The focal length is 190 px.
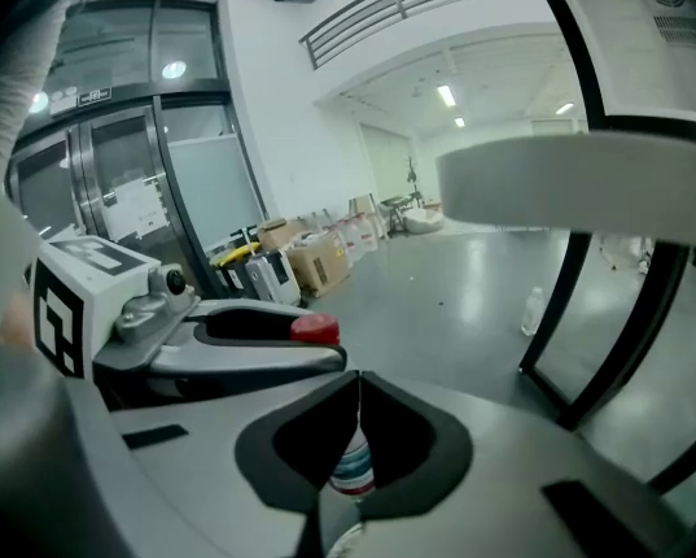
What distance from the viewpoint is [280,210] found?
2.246 meters

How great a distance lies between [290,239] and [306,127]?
183.5cm

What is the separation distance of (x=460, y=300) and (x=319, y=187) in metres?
2.455

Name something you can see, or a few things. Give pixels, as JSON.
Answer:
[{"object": "striped-label bottle", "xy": [354, 467]}]

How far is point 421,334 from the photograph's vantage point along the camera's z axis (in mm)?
999

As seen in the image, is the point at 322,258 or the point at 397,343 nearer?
the point at 397,343

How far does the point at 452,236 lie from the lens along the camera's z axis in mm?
2335

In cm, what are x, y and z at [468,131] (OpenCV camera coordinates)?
(400.6, -503.3, 494.9)

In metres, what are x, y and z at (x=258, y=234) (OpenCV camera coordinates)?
(-0.937, -0.463, 1.936)

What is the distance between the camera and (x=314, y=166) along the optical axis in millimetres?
2596

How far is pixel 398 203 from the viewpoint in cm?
422.6

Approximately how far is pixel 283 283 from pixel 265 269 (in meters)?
0.178

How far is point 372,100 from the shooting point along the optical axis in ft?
10.254

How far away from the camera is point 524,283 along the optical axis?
3.408 feet

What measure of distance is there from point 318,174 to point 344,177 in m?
0.631

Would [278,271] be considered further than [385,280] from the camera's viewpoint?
No

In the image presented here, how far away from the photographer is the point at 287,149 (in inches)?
86.87

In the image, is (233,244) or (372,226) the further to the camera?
(372,226)
